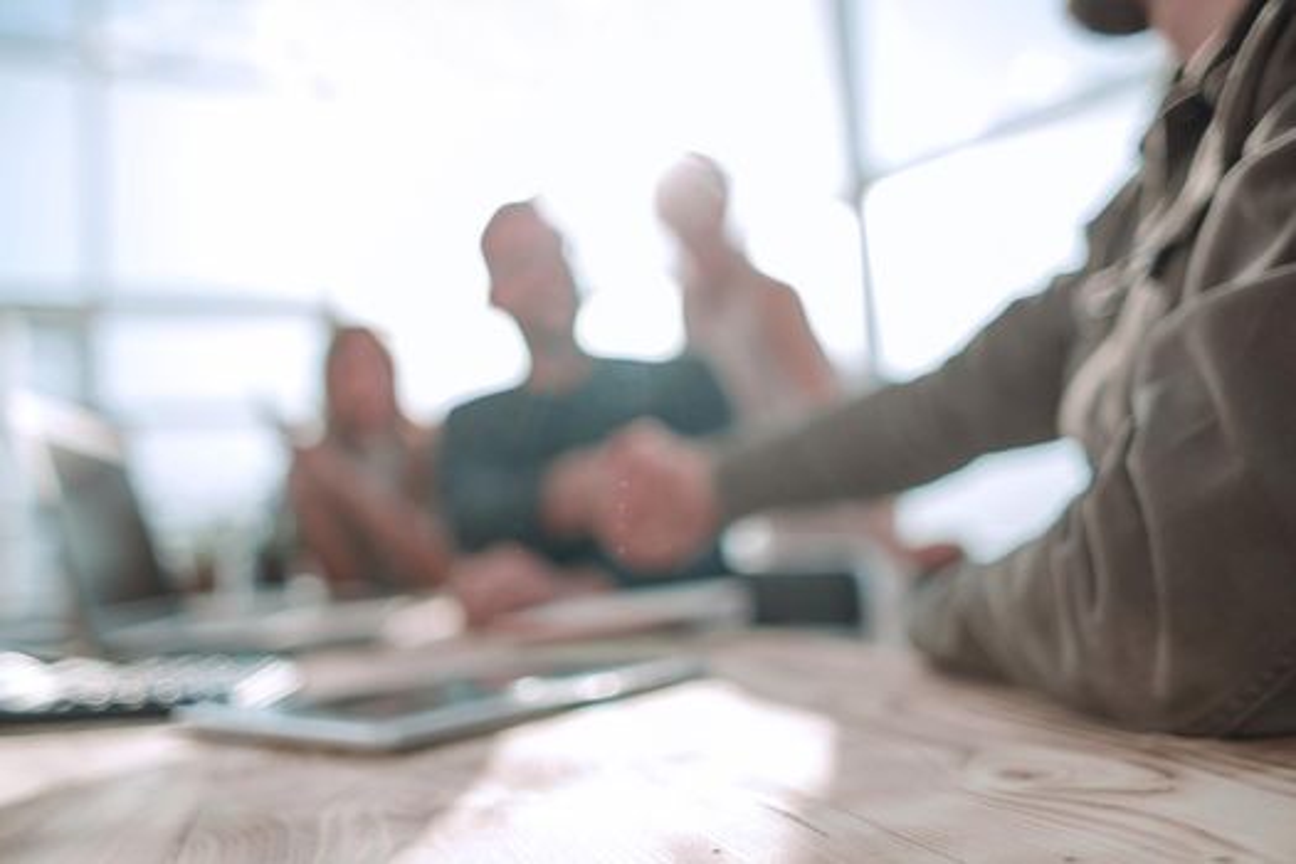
[request] Is the tablet or is the laptop screen at (x=87, y=504) the farther one from the camera?
[reply] laptop screen
[request] Looking at this picture, how long is the tablet (inches)? Leave out the unit.
[reply] 11
